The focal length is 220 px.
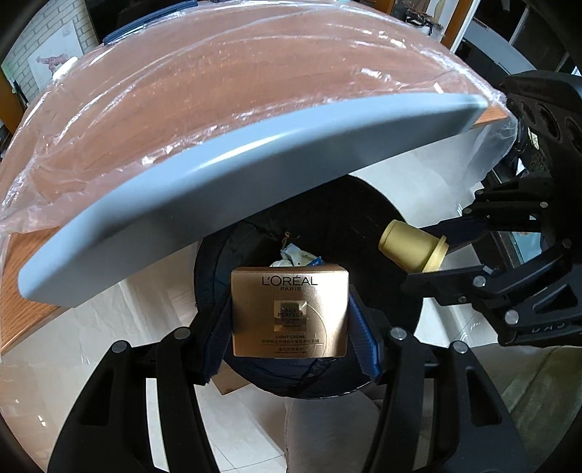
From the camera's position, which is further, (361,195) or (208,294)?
(361,195)

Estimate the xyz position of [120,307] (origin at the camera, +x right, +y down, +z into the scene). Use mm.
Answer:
(-355, 146, 355)

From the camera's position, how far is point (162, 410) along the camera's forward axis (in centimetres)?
3.9

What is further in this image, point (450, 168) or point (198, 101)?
point (450, 168)

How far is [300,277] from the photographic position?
10.4cm

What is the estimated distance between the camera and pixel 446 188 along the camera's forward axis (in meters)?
0.891

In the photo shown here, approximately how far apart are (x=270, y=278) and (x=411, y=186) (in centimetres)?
97.6

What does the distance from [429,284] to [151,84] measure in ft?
0.673

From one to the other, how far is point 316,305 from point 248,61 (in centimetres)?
14.6

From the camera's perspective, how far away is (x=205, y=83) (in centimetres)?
9.6

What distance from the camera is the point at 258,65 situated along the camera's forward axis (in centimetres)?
10.4

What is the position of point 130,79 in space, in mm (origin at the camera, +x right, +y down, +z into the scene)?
(-118, -118, 102)

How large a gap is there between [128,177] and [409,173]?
1.063 m

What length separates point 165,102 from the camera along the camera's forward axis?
90mm

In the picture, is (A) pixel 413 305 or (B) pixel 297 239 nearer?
(A) pixel 413 305

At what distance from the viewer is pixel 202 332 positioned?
7.6 cm

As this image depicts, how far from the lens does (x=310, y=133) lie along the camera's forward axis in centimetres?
6.2
